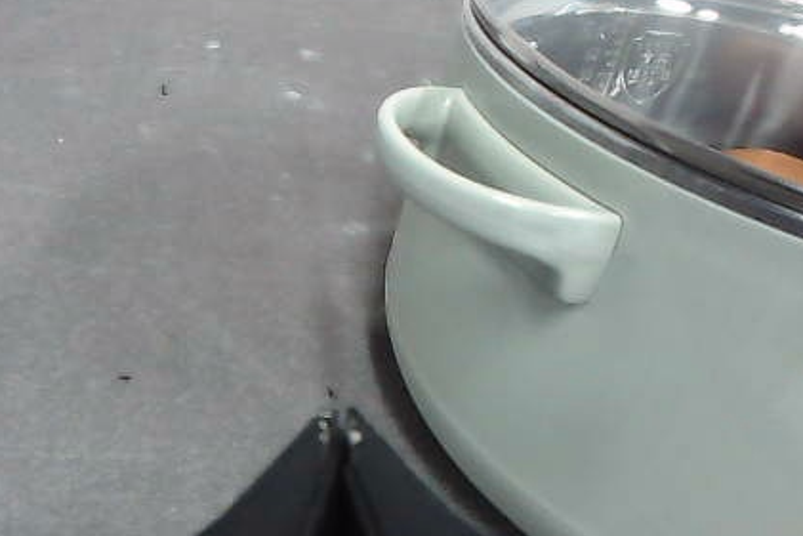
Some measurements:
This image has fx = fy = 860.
What 3D move, in the hand's own frame, puts the fingertips on the lid located at [687, 71]?
[A] left by 13.5 cm, up by 2.3 cm, forward by 22.7 cm [B] left by 13.5 cm, down by 2.3 cm, forward by 22.7 cm [C] right by 13.5 cm, up by 2.3 cm, forward by 22.7 cm [D] right by 13.5 cm, down by 2.3 cm, forward by 22.7 cm
C
